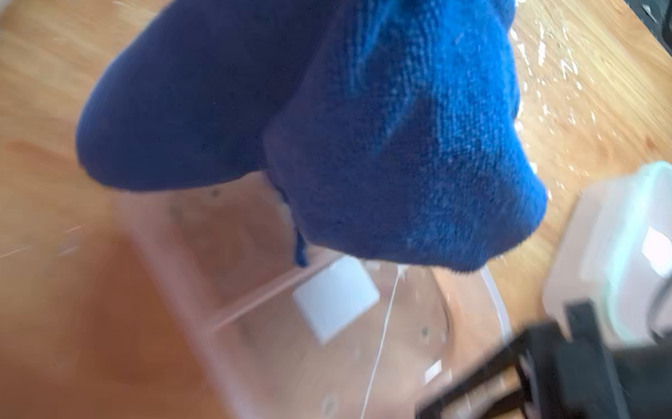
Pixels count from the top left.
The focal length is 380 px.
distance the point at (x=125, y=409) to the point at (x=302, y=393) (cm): 8.4
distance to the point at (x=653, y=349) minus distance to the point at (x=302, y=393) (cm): -8.6
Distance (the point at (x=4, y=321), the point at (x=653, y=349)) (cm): 29.6
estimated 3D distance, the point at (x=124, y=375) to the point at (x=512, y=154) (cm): 21.2
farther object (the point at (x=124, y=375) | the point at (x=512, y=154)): point at (x=124, y=375)
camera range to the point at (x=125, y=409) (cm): 21.3
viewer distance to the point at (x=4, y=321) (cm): 20.7
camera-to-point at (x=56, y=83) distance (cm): 22.2
